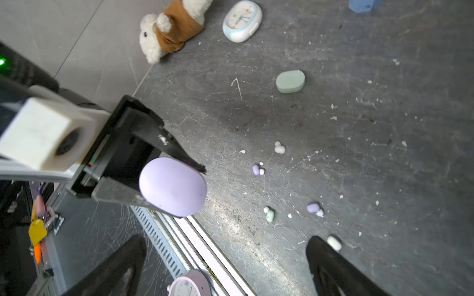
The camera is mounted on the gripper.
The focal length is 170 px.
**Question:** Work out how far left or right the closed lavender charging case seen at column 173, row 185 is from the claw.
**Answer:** To be in line with the closed lavender charging case seen at column 173, row 185, the fingertips should slide 4.5 cm left.

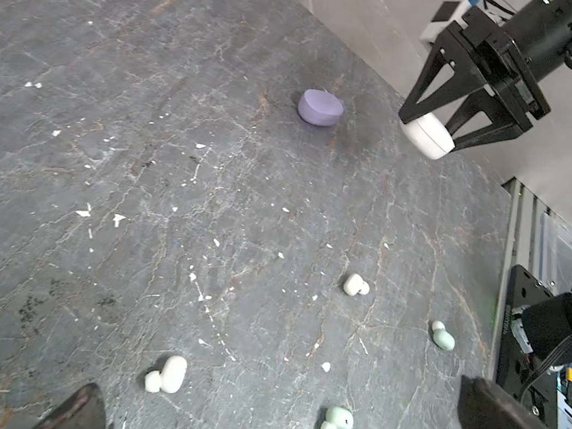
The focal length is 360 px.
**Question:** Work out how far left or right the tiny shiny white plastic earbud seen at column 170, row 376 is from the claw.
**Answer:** To be in line with the tiny shiny white plastic earbud seen at column 170, row 376, the fingertips should slide 7.5 cm left.

